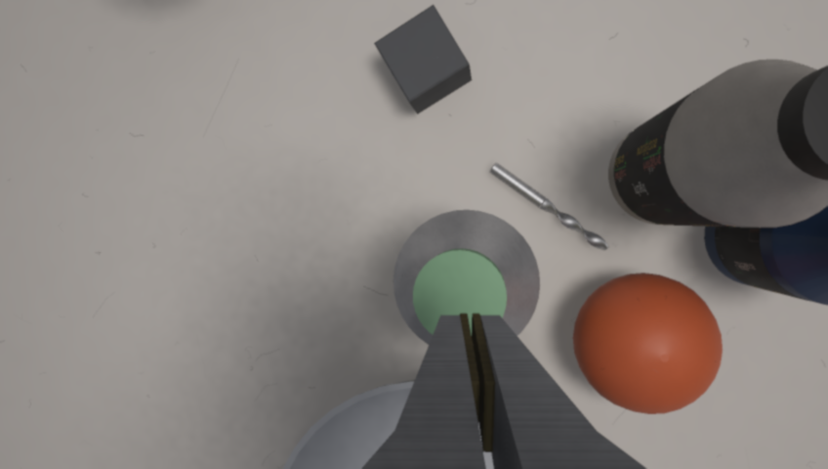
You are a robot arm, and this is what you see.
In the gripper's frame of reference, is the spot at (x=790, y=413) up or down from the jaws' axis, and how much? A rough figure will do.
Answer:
Down: 4 in
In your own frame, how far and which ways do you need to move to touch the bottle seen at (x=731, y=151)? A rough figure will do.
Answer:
Right: 3 in, then up: 1 in, then forward: 2 in
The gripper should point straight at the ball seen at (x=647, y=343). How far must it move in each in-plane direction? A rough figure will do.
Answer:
Right: 3 in, then down: 2 in
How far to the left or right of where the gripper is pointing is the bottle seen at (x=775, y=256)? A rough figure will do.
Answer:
Right: 5 in
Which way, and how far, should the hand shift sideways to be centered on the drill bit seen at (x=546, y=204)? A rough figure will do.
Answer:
Right: 2 in
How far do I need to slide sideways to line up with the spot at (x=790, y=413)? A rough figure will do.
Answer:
Right: 7 in
